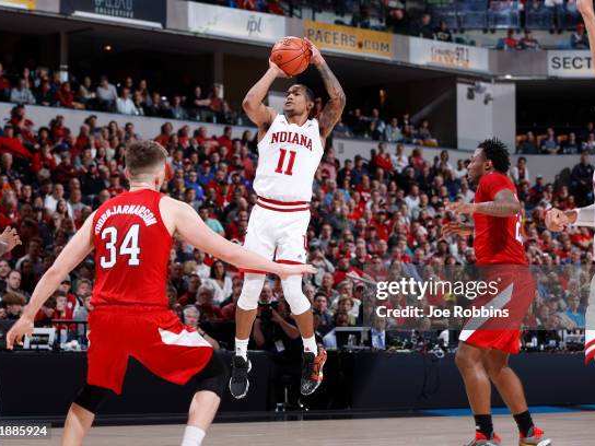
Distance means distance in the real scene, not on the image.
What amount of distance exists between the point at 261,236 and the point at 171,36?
17.7 meters

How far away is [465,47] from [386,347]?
17.9 meters

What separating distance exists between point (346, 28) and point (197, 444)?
23322mm

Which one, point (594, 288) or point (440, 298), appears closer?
point (594, 288)

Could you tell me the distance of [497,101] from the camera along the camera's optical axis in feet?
110

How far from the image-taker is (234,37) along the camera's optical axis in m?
26.4

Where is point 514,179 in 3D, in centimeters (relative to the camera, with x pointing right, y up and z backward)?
(569, 113, -2830)

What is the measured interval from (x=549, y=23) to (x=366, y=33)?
290 inches

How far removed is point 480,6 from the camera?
33.0 m

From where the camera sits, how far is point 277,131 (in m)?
9.92

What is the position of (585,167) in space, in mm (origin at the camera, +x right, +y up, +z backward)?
(7889, 1512, -29523)

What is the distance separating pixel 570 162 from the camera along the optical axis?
105 feet

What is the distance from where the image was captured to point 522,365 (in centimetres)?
1601

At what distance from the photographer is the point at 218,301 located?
1567 centimetres

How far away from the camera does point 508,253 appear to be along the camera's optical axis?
9.22 metres

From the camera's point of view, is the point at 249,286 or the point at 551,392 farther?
the point at 551,392

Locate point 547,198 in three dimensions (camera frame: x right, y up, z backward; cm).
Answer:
(628, 62, -2712)

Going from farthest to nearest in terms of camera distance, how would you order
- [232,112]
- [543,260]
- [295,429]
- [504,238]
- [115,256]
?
[232,112], [543,260], [295,429], [504,238], [115,256]

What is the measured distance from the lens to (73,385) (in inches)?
520

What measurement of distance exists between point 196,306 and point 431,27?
18.7 meters

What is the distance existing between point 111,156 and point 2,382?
23.8 feet

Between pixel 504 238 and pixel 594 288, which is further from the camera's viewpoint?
pixel 504 238

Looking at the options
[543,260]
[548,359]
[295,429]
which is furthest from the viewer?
[543,260]
